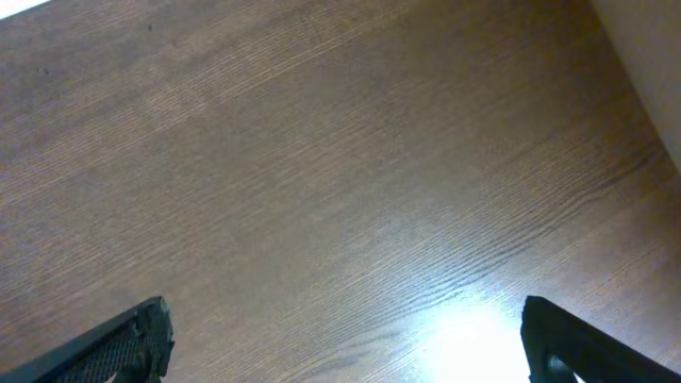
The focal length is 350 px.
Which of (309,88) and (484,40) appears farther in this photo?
(484,40)

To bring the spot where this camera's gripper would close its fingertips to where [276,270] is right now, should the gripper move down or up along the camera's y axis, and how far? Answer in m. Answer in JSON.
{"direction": "down", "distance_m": 0.039}

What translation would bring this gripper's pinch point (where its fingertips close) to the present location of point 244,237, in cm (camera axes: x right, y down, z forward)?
(-8.4, 0.8, 21.8)

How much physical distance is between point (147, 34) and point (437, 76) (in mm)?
278

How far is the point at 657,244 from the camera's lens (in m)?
0.373

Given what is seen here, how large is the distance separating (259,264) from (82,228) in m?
0.154

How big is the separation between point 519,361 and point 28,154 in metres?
0.493

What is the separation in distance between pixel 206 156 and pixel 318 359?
21.1cm

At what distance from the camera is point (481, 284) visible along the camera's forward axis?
342mm

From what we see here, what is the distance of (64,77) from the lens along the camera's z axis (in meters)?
0.299

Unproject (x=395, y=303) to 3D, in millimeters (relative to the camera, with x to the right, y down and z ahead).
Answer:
(55, 108, 329)

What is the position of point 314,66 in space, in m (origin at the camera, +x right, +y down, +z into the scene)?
(-0.022, -0.119, 0.330)

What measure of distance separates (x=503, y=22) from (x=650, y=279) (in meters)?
0.318

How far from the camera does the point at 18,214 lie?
289mm

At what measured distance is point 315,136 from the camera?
32.7 centimetres

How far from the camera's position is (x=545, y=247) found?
0.354 meters

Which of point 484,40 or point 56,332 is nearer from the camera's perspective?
point 56,332

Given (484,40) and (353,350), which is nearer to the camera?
(353,350)

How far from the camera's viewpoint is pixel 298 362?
0.314 meters

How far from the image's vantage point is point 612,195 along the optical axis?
36.8cm

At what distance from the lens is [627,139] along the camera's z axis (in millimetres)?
375

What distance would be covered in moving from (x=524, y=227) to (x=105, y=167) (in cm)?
40.1

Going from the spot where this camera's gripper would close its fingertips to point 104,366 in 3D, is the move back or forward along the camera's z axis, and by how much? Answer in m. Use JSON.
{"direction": "back", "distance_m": 0.025}

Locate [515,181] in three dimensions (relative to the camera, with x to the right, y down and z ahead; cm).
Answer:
(18.3, -0.9, 35.3)

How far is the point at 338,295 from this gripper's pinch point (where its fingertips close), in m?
0.236
